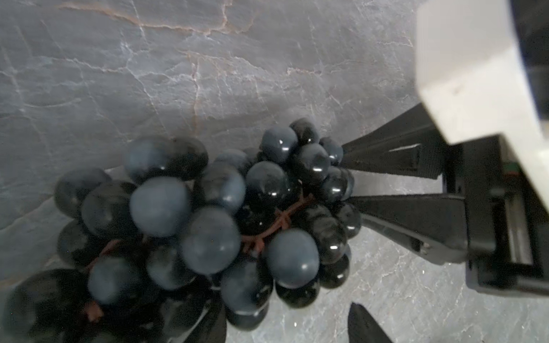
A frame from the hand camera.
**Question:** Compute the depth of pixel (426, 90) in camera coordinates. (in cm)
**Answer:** 5.5 cm.

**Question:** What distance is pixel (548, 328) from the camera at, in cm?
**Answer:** 31.4 cm.

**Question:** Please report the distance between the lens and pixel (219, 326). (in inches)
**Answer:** 3.3 in.

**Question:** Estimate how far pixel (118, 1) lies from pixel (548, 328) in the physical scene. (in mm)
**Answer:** 585 mm.

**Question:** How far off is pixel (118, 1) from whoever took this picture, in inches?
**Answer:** 5.2 in.

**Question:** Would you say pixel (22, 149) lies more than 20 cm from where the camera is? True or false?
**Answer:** False.

